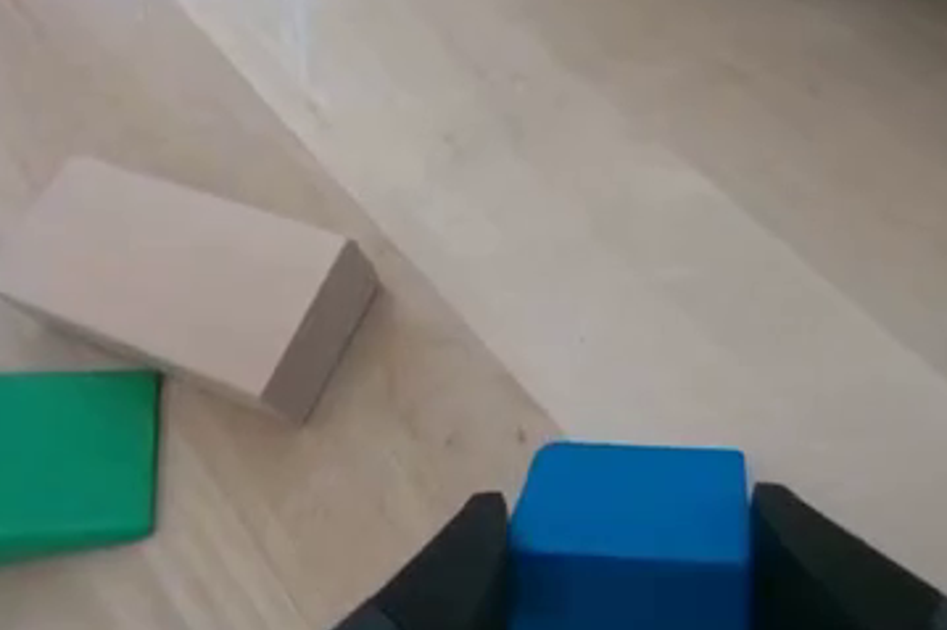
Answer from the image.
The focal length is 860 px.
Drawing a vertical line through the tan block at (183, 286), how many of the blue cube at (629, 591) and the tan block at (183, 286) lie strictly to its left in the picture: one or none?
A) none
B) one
A

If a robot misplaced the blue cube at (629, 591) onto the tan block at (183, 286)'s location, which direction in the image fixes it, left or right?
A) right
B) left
A

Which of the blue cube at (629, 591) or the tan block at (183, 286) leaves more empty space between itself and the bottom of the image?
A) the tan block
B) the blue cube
A

